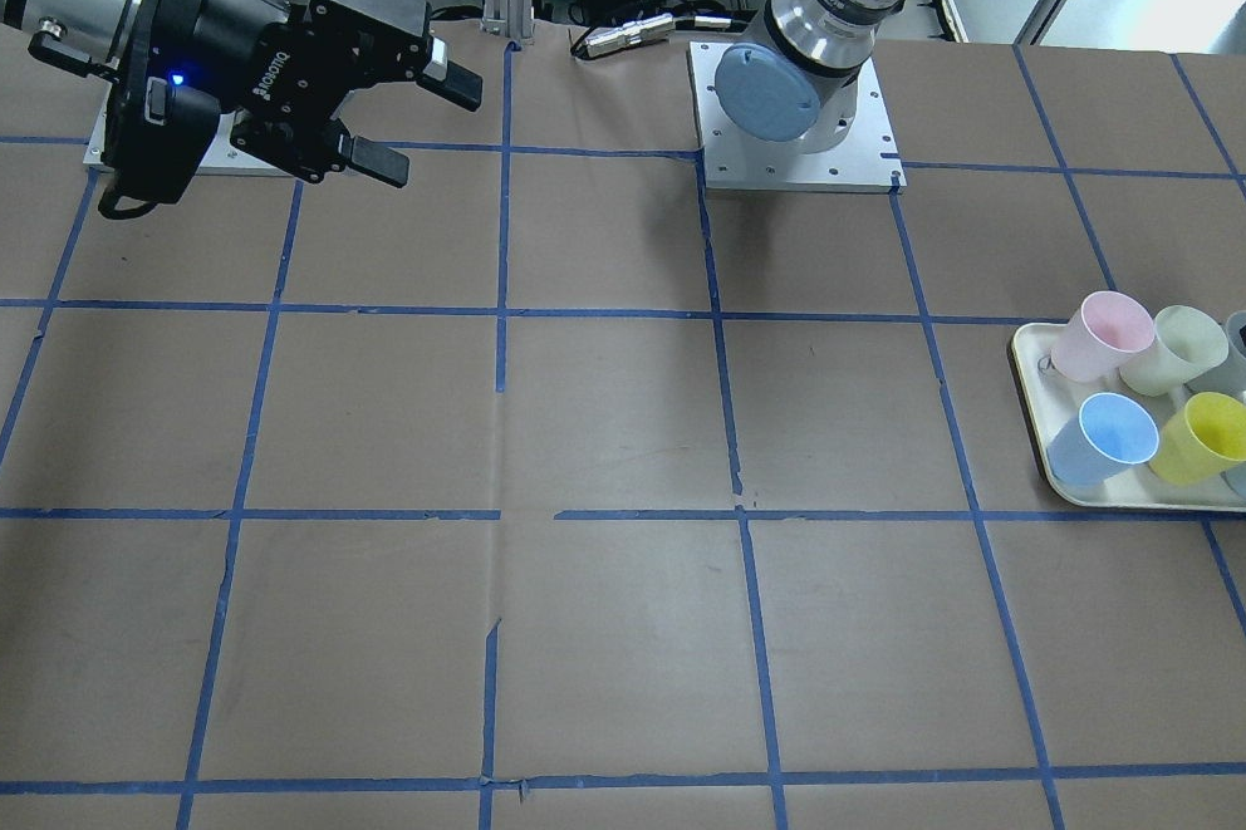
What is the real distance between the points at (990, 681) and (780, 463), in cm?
27.1
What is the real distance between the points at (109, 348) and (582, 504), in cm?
52.7
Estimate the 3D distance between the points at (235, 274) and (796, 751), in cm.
75.3
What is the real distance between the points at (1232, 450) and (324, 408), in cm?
89.5
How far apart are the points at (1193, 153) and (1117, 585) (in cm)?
64.6
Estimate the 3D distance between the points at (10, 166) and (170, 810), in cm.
76.9
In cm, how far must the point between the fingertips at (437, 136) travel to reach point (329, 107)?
6.7
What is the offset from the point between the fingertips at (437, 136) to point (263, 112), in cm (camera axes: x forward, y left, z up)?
-3.1, 9.5, 0.5
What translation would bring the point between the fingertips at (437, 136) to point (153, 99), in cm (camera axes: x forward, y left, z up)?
-14.0, 10.6, -2.3
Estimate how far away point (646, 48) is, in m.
1.186
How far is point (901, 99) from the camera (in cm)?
116.4
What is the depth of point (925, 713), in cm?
77.7
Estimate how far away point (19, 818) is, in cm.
70.4
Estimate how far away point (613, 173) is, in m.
1.081
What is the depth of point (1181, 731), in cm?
77.6
